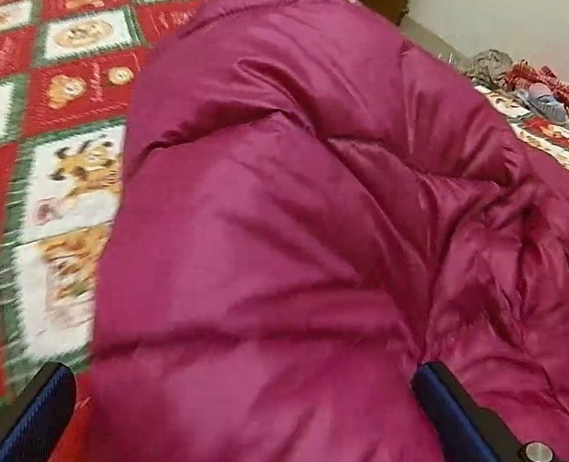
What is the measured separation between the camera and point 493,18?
59.44 inches

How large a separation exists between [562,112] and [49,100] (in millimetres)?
1461

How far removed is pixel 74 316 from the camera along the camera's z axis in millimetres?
147

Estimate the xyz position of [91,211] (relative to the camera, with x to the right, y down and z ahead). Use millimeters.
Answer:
(-92, -10, 181)

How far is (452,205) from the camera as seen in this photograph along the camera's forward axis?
17.3 cm

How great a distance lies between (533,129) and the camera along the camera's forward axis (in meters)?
0.37

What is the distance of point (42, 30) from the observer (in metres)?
0.29

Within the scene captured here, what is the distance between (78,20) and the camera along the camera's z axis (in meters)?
0.31

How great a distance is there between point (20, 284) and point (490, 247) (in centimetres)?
21.1

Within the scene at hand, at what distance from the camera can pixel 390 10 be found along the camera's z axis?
6.394 ft

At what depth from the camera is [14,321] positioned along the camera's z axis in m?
0.14

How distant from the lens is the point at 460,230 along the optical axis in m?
0.17

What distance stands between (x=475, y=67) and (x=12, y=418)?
74.48 inches

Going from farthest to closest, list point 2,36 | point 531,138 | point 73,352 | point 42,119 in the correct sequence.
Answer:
point 531,138 → point 2,36 → point 42,119 → point 73,352

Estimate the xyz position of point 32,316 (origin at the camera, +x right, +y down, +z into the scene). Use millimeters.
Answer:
(-103, 35, 142)

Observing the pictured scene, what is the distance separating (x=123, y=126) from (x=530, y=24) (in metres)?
1.83

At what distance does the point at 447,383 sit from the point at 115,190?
17.0 centimetres

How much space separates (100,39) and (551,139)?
1.438ft

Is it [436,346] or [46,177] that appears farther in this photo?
[46,177]

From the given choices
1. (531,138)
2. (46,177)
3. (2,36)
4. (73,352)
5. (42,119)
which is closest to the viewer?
(73,352)

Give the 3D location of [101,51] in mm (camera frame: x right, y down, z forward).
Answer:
(-141, -144, 276)

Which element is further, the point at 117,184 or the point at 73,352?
the point at 117,184
